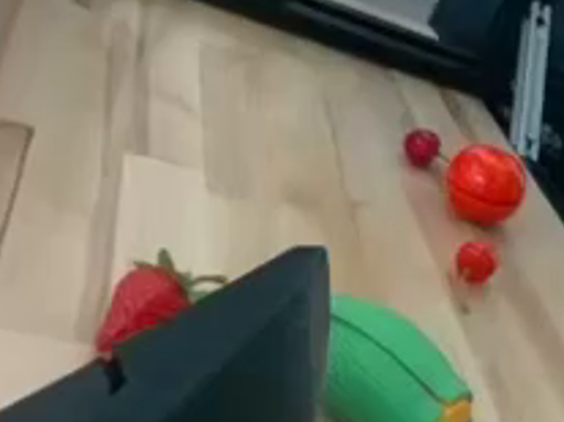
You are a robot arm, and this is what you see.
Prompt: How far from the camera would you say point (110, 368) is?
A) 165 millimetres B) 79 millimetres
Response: B

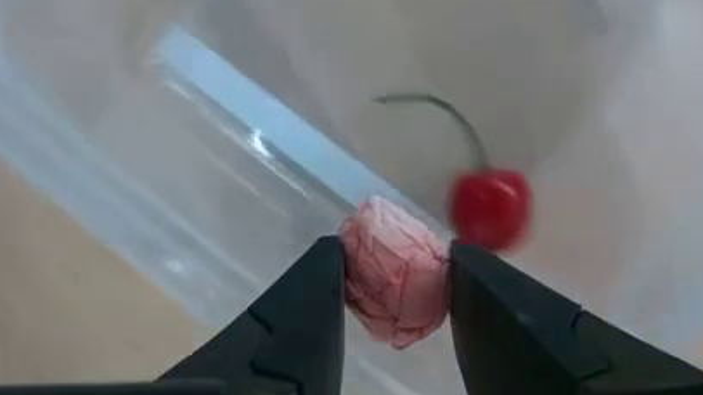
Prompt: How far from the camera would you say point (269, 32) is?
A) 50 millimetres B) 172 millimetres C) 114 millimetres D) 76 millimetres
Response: B

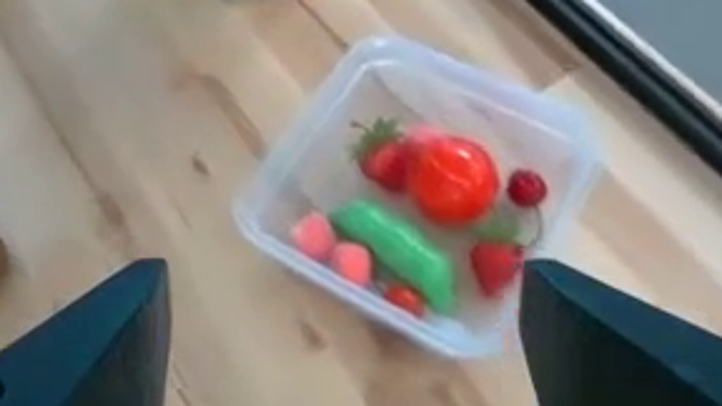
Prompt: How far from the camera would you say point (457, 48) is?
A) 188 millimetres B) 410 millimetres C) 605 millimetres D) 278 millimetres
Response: C

